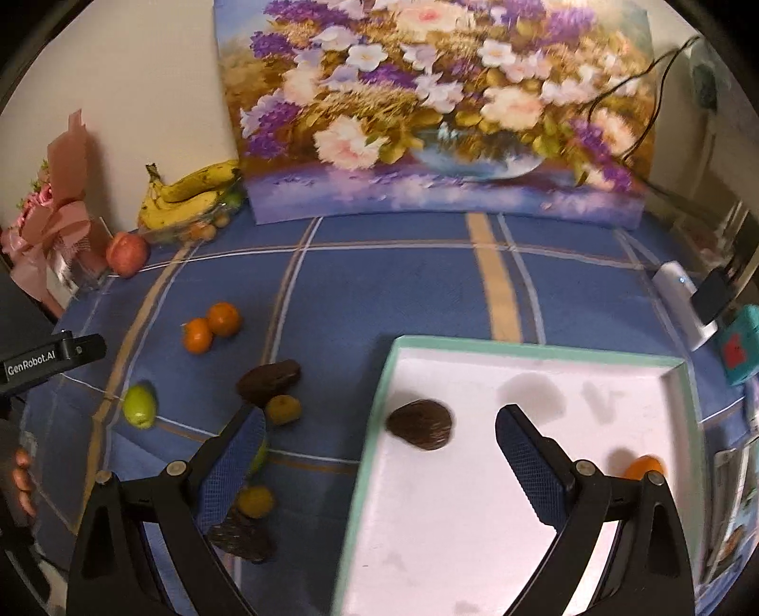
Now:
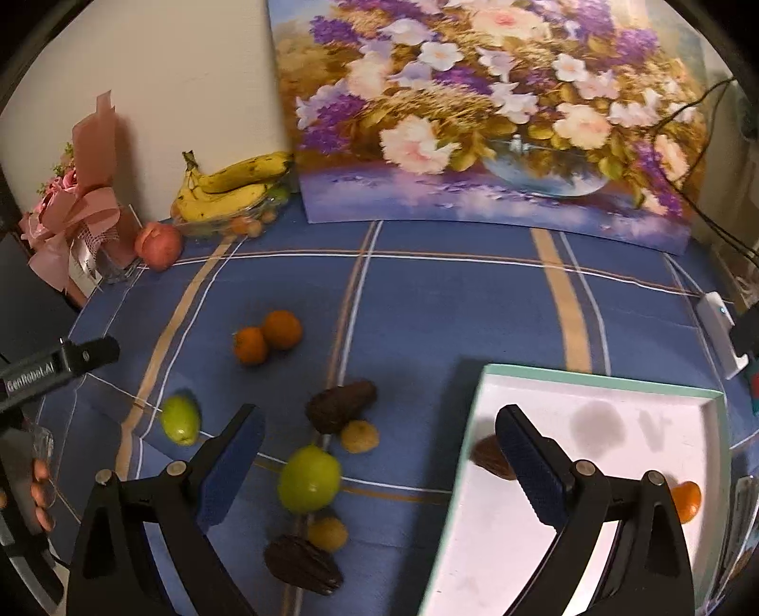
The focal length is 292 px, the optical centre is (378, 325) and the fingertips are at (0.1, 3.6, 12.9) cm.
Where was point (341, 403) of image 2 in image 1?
[267, 381]
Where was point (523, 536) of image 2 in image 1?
[446, 508]
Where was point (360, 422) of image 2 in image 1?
[283, 398]
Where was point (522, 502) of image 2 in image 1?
[441, 474]
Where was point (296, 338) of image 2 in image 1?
[236, 327]
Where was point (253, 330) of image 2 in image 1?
[199, 321]
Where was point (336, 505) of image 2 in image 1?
[263, 474]
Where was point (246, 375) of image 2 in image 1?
[192, 362]
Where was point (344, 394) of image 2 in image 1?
[269, 372]
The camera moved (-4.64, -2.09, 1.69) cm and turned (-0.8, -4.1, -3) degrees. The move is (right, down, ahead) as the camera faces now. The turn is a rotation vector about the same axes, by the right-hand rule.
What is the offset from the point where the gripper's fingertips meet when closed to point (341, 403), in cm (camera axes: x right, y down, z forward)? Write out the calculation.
Match in image 1: (267, 381)
Lens distortion: too large to triangulate
Depth by eye ~ 19.9 cm
Right of the camera ~ -2.6 cm
Down from the camera ~ 5.6 cm
From the fingertips = (right, down, depth) - fingertips = (-2.6, 5.6, 19.9) - (0.1, 3.6, 12.9) = (-2.7, 2.0, 7.0) cm
Would closing now pinch that exact spot? no
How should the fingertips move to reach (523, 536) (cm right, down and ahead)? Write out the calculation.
Match in image 1: (446, 508)
Lens distortion: too large to triangulate
Depth by eye ~ 14.2 cm
Right of the camera ~ 10.0 cm
Down from the camera ~ 14.5 cm
From the fingertips = (right, down, depth) - fingertips = (10.0, 14.5, 14.2) - (0.1, 3.6, 12.9) = (9.9, 10.9, 1.3) cm
Would closing now pinch that exact spot? no
